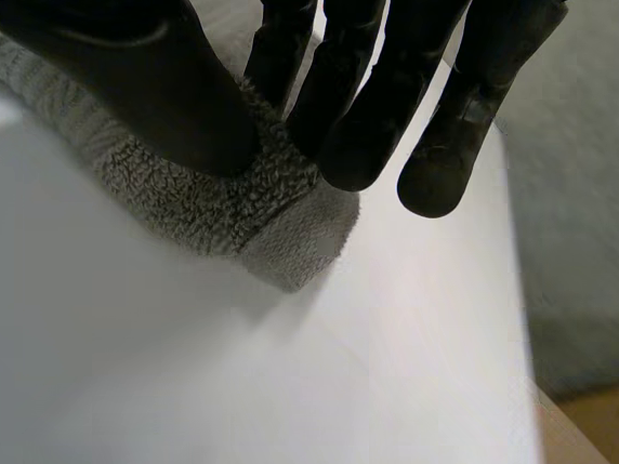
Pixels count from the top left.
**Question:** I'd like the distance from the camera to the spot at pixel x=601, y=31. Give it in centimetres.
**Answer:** From where the picture was taken, the spot at pixel x=601, y=31 is about 52.3 centimetres away.

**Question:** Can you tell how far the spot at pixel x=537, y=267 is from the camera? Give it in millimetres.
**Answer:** The z-distance from the camera to the spot at pixel x=537, y=267 is 732 millimetres.

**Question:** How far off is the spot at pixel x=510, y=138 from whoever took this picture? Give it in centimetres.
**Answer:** In camera coordinates, the spot at pixel x=510, y=138 has a depth of 63.0 centimetres.

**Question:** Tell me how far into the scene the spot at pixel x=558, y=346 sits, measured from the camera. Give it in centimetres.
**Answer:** From the lens, the spot at pixel x=558, y=346 is about 80.2 centimetres away.

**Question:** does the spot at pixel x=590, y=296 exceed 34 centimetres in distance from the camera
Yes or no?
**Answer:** yes

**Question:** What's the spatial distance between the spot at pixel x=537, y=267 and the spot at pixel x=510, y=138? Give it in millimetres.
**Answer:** The direct distance between the spot at pixel x=537, y=267 and the spot at pixel x=510, y=138 works out to 240 millimetres.

